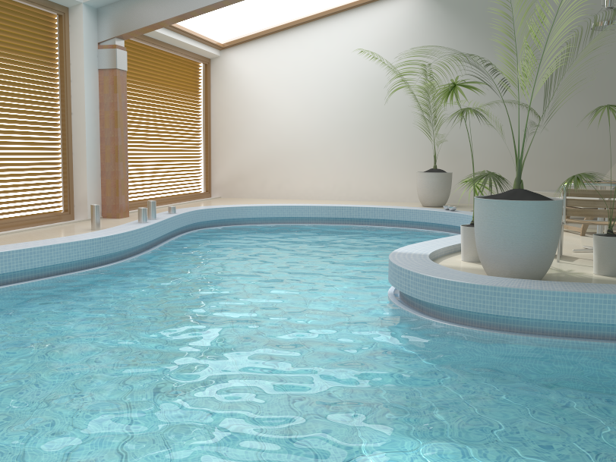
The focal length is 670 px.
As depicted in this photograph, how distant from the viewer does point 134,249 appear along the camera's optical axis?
8140 mm

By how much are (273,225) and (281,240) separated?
202cm

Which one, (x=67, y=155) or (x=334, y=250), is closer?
(x=334, y=250)

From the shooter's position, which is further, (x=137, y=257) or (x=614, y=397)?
(x=137, y=257)

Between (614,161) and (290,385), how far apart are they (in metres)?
11.1

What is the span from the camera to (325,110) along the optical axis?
14.0 metres

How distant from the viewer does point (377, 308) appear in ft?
18.0

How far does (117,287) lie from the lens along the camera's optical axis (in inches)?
243

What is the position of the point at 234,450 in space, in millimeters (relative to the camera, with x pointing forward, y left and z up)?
(2821, 310, -921)

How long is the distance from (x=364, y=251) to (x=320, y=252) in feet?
1.88

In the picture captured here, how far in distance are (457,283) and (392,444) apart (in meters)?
2.16

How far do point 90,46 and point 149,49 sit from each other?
2775mm

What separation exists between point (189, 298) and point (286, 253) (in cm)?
281

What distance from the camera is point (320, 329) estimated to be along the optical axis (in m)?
4.78

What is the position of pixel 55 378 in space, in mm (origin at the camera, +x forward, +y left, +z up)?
(3659, 1390, -813)

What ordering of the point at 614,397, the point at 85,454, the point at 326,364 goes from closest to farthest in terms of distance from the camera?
the point at 85,454 → the point at 614,397 → the point at 326,364

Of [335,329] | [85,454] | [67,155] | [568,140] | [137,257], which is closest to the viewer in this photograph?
[85,454]

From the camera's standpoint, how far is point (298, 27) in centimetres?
1395

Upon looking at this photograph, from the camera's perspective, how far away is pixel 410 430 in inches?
121

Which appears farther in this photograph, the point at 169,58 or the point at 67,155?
the point at 169,58

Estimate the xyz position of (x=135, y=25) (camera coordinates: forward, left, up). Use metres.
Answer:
(9.50, 2.46, 2.94)

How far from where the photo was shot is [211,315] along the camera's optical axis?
515cm

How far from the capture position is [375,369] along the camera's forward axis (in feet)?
12.9
